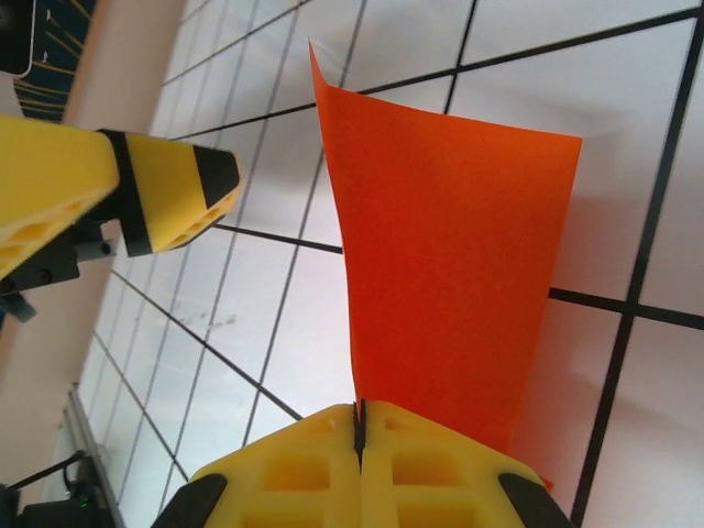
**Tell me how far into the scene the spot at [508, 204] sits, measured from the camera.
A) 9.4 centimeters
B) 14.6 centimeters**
B

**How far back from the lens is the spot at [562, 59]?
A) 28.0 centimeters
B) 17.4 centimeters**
B

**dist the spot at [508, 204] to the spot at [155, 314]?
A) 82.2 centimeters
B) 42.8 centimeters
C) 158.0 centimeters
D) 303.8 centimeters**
B

